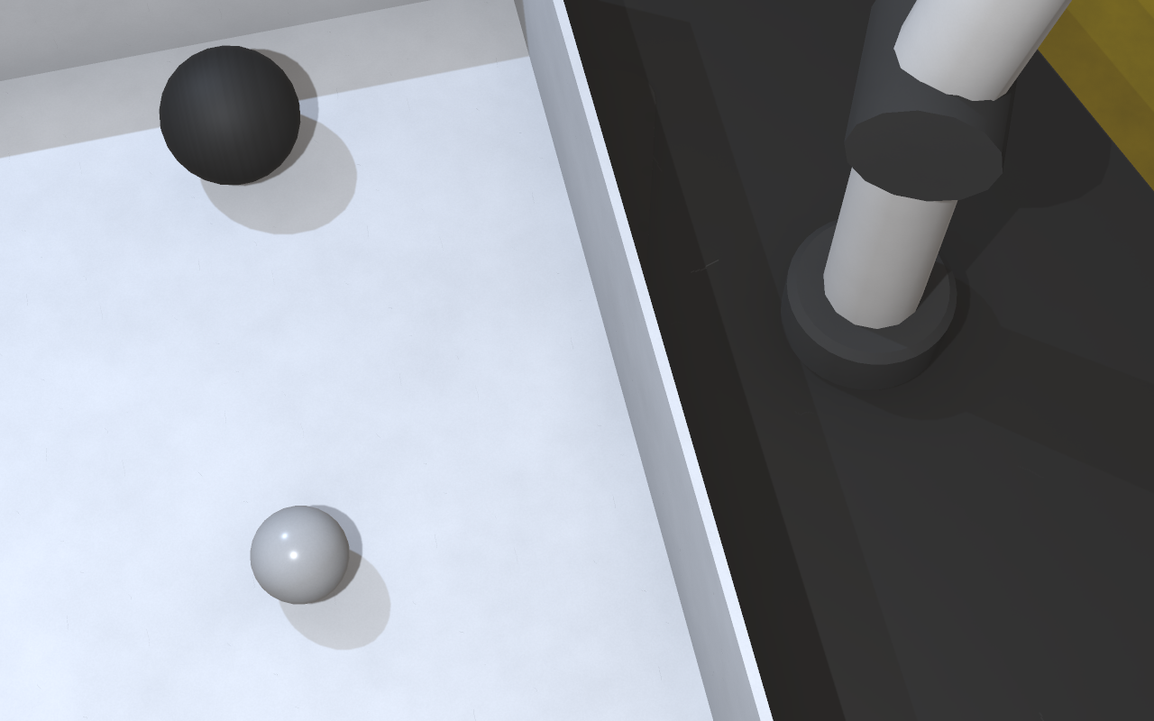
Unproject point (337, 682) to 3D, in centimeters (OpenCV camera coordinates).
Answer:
(-10.4, 14.0, 80.6)

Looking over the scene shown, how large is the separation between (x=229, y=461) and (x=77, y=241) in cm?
14.3

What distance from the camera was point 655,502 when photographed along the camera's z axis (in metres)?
0.834

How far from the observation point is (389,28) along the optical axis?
958mm

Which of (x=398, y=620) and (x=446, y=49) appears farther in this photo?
(x=446, y=49)

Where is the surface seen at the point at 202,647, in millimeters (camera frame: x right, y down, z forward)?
(-164, 125, 812)

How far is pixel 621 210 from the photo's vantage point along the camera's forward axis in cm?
77.6

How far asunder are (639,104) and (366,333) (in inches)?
7.33

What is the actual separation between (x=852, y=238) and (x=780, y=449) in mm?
115

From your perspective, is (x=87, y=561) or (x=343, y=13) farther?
(x=343, y=13)

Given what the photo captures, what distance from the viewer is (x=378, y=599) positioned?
2.699 ft

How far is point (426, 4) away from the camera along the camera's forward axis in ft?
3.167

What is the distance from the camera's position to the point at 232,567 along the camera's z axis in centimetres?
82.9

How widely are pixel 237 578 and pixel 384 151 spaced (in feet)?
0.756

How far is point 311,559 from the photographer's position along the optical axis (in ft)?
2.589

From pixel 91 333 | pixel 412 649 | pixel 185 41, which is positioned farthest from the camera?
pixel 185 41

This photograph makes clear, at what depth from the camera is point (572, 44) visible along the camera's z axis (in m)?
0.813

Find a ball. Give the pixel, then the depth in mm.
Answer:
(299,554), 788 mm
